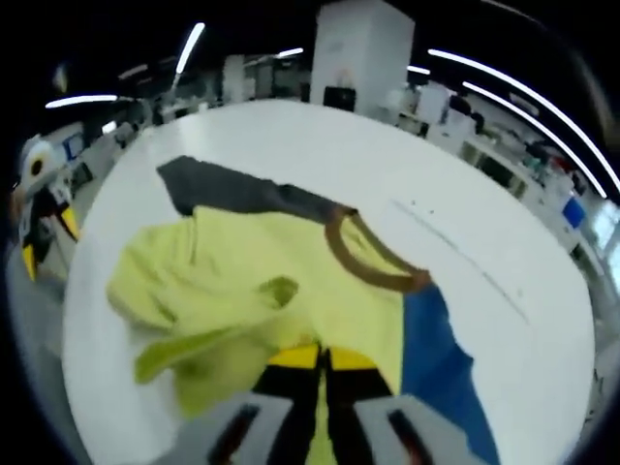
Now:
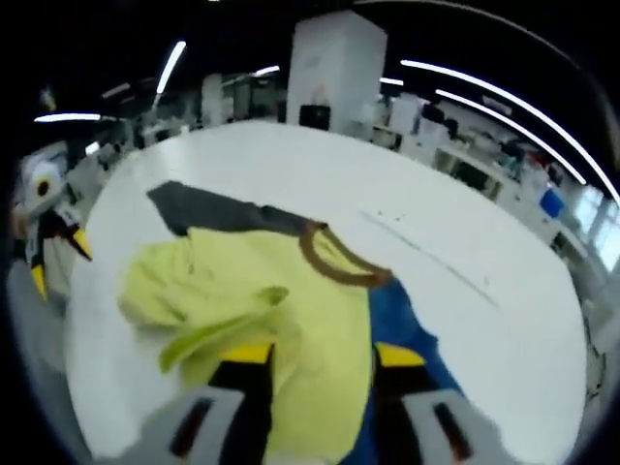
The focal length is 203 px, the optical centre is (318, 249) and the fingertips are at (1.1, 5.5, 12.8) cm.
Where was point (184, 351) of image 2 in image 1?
[164, 360]
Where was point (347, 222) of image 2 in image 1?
[378, 210]
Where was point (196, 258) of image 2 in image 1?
[199, 244]
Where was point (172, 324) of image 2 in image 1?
[161, 324]
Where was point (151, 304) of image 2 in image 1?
[140, 299]
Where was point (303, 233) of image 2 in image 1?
[330, 221]
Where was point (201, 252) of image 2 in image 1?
[205, 237]
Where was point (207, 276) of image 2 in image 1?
[210, 267]
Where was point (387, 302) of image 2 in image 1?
[422, 312]
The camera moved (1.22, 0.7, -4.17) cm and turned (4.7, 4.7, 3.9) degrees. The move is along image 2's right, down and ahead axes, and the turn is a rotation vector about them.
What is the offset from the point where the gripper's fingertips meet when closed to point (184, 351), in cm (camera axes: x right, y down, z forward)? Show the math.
Same point in image 1: (164, 360)
Lens distortion: too large to triangulate
Depth ≈ 12.5 cm
Right of the camera ≈ -11.1 cm
Down from the camera ≈ 8.4 cm
Offset = (right, down, depth) - fingertips = (-11.1, 8.4, 12.5) - (1.1, 5.5, 12.8) = (-12.2, 2.9, -0.3) cm
Between the fingers? no
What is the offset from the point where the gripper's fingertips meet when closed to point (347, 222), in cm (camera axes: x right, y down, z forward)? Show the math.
Same point in image 1: (378, 210)
Lens distortion: too large to triangulate
Depth ≈ 32.8 cm
Right of the camera = (x - centre x) * depth / focal length = (347 - 318) * 32.8 / 203 = 4.7 cm
Down from the camera = (y - centre y) * depth / focal length = (222 - 249) * 32.8 / 203 = -4.4 cm
Offset = (right, down, depth) - fingertips = (4.7, -4.4, 32.8) - (1.1, 5.5, 12.8) = (3.6, -9.9, 20.0) cm
Between the fingers? no
